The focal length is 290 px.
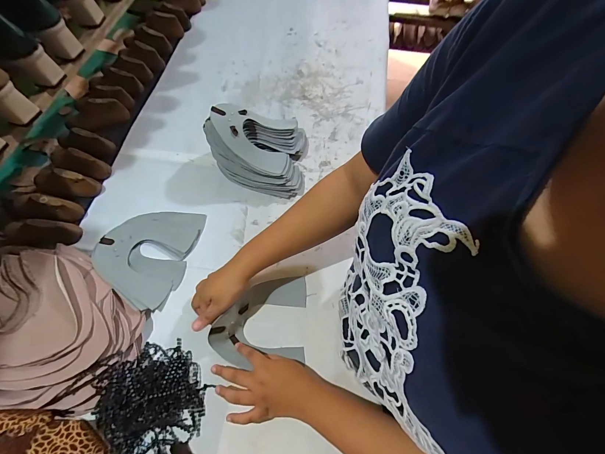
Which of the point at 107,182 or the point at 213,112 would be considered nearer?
the point at 213,112

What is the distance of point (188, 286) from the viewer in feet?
1.642

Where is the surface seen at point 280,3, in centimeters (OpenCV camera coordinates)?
(-6.9, -68.8, 88.1)

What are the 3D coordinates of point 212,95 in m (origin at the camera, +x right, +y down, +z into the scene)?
(-0.225, -0.328, 0.715)

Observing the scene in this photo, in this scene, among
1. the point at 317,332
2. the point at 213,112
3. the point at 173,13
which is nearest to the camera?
the point at 317,332

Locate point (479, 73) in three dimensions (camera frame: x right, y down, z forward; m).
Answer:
(0.114, -0.099, 0.184)

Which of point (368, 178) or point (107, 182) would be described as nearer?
point (368, 178)

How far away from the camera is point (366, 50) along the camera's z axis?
778 millimetres

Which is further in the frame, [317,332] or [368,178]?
[317,332]

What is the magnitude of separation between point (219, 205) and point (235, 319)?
23.5 centimetres

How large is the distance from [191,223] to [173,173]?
5.45 inches

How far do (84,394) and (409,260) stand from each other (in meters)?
0.498

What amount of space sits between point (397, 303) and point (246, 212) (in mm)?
400

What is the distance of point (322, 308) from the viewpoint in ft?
1.567

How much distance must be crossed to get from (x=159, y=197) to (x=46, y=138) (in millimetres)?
537

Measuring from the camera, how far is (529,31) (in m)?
0.166

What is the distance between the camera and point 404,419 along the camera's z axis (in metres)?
0.217

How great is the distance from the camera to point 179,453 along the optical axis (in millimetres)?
400

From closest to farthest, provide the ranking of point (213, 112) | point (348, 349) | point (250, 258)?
point (348, 349) < point (250, 258) < point (213, 112)

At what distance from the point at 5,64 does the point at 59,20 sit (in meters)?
0.129

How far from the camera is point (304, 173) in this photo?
0.599 metres

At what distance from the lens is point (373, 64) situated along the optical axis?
74.4cm

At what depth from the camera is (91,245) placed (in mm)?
539
